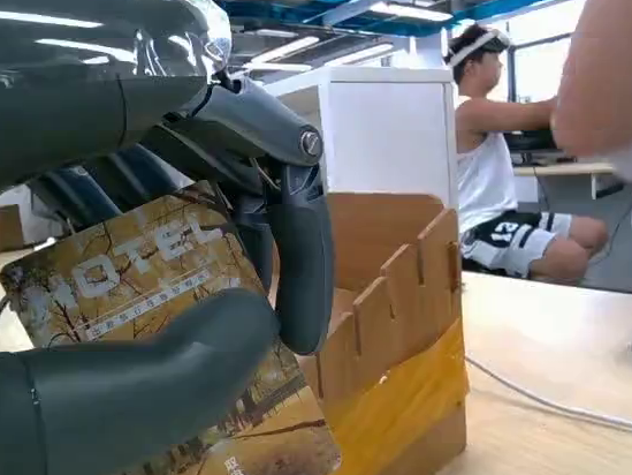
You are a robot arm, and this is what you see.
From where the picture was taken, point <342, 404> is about 19.0 centimetres away.
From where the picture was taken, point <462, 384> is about 24.0 centimetres away.
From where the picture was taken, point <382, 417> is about 20.5 centimetres away.
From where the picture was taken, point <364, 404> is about 19.7 centimetres away.
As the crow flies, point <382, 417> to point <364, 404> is 1.4 centimetres.
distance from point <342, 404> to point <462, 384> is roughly 7.9 centimetres
